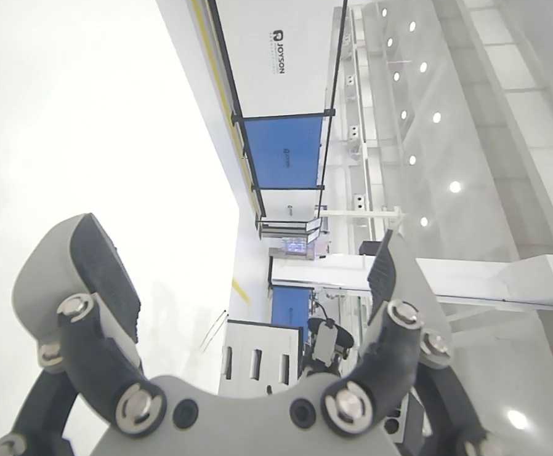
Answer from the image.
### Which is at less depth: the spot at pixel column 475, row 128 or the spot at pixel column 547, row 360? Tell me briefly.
The closer one is the spot at pixel column 547, row 360.

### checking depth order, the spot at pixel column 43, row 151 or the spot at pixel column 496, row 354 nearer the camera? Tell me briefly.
It looks like the spot at pixel column 43, row 151 is nearer.

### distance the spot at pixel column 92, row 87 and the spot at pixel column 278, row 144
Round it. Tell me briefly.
That's roughly 3.0 m.

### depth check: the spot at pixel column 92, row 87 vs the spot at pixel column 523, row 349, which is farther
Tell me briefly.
The spot at pixel column 523, row 349, I'd say.

